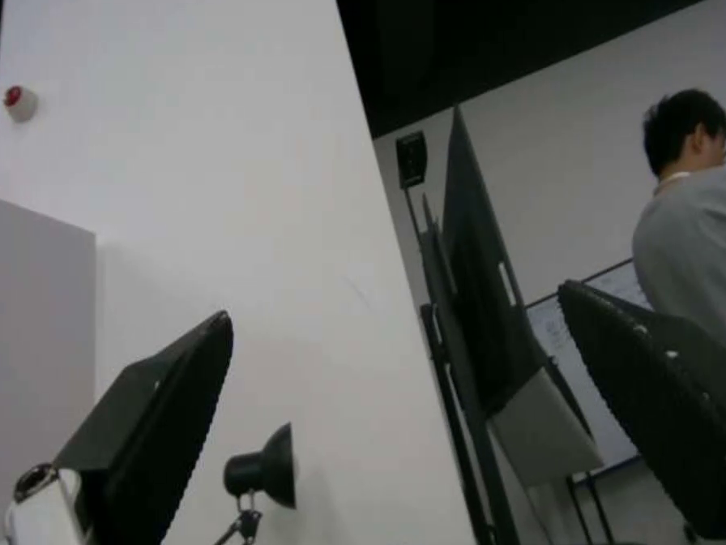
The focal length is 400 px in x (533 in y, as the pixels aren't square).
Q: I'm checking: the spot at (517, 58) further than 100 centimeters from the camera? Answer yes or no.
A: Yes
